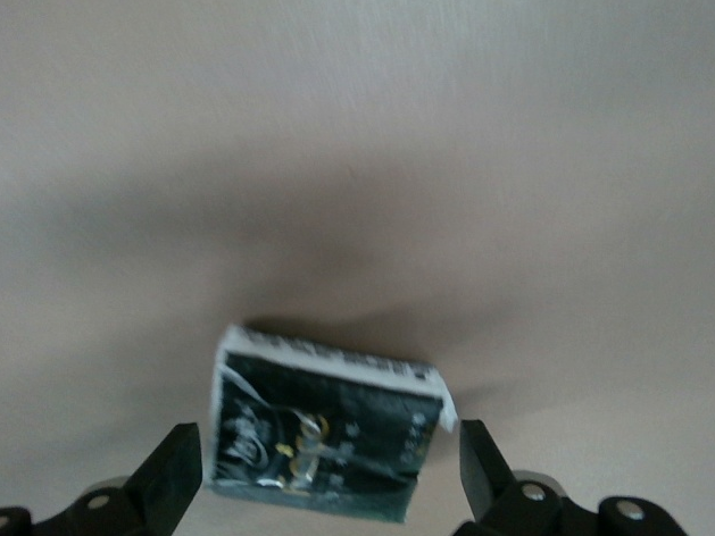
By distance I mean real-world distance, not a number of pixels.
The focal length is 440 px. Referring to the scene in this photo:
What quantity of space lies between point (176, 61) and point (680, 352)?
7.60 inches

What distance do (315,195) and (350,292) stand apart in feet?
0.111

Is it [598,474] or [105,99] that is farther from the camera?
[598,474]

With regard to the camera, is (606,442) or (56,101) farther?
(606,442)

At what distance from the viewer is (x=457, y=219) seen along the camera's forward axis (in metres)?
0.139

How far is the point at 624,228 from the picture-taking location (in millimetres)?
141

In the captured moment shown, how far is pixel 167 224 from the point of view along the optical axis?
0.448 ft

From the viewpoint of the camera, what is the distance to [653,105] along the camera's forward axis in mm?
128

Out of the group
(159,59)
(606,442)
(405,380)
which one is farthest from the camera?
(606,442)

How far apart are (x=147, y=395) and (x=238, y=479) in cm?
4.5

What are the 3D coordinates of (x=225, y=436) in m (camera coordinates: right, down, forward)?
(-0.043, 0.055, 0.141)

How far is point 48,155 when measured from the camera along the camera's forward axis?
12.8cm

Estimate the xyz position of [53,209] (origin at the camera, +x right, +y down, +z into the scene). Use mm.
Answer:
(-93, -18, 134)

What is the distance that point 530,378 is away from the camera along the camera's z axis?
160mm

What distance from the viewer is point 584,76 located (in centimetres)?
12.5

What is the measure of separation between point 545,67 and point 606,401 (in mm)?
123

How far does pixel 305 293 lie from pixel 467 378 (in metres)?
0.067

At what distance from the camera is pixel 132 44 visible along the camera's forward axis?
0.119 metres

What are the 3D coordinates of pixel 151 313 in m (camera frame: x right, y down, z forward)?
(-0.069, 0.015, 0.147)

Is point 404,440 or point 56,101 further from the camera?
point 404,440

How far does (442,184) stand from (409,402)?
70 millimetres

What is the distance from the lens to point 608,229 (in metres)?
0.141

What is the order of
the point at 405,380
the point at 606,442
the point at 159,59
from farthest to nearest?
the point at 606,442
the point at 405,380
the point at 159,59
